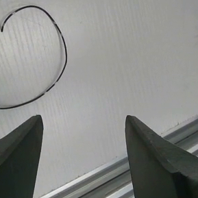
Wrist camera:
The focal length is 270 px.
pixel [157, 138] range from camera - 104mm
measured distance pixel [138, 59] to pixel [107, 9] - 68mm
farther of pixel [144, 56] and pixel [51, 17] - pixel [144, 56]
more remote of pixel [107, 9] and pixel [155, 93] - pixel [155, 93]
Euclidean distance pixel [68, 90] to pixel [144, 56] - 103mm
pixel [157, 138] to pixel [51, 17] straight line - 178mm
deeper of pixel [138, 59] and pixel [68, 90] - pixel [138, 59]
